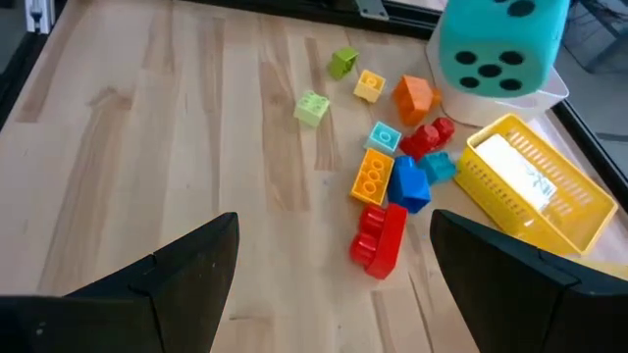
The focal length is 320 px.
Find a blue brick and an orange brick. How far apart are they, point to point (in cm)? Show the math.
Blue brick: at (409, 184), depth ~ 32.2 cm
Orange brick: at (373, 176), depth ~ 33.4 cm
Difference in the image plane ~ 3.5 cm
Depth difference = 33.4 - 32.2 = 1.2 cm
Distance = sqrt(difference in the image plane**2 + depth difference**2) = sqrt(3.5**2 + 1.2**2) = 3.7 cm
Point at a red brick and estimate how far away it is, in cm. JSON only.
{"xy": [380, 238], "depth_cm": 28.8}
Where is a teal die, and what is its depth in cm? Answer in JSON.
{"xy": [500, 44], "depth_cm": 23.1}
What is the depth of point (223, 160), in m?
0.32
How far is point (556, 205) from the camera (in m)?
0.39
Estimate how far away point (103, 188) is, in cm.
27.3
